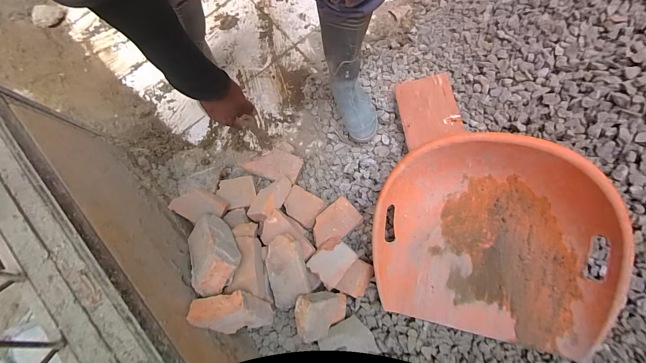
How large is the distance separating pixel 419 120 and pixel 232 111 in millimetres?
497

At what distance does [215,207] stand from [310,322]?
40.4 centimetres

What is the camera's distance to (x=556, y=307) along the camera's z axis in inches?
21.14

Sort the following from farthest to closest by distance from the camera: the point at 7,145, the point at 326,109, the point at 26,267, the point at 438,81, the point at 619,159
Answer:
the point at 326,109 → the point at 438,81 → the point at 619,159 → the point at 7,145 → the point at 26,267

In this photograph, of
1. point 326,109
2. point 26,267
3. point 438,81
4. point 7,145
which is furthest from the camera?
point 326,109

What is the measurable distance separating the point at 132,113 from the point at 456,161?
37.95 inches

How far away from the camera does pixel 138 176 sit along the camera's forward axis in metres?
0.766

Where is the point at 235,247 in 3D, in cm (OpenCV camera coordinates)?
(-19.7, 15.0, 63.9)

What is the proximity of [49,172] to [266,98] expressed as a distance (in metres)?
0.588

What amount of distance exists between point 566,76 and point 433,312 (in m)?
0.652

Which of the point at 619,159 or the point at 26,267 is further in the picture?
the point at 619,159

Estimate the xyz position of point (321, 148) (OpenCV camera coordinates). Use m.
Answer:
(-0.006, -0.103, 0.895)

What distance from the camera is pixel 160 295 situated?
0.507 m

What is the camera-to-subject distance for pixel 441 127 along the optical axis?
2.441 ft

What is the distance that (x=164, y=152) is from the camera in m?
0.875

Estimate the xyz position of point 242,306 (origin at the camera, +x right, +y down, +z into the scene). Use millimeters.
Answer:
(-154, 238, 540)

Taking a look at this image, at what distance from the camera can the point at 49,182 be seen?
48.0 centimetres

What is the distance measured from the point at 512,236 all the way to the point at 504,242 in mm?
22

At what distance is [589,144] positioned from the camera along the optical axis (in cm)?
63.7

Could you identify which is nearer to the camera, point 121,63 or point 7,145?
point 7,145

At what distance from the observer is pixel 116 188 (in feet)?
2.118

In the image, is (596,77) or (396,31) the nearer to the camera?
(596,77)

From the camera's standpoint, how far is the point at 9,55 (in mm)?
921
